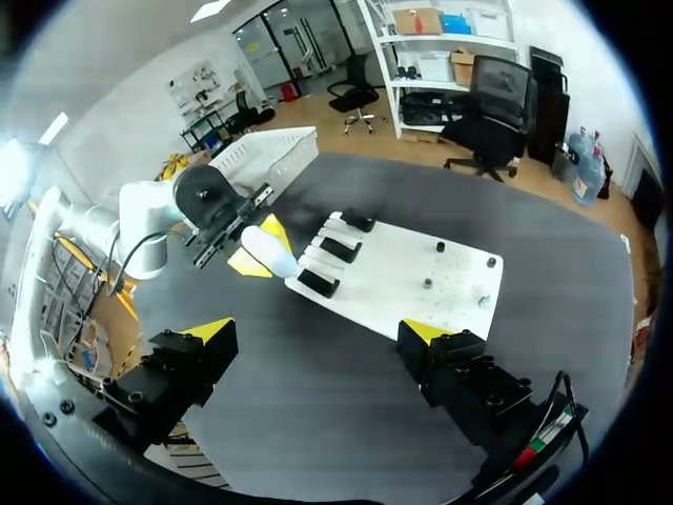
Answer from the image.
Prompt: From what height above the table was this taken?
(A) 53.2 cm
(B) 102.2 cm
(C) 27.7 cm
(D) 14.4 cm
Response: C

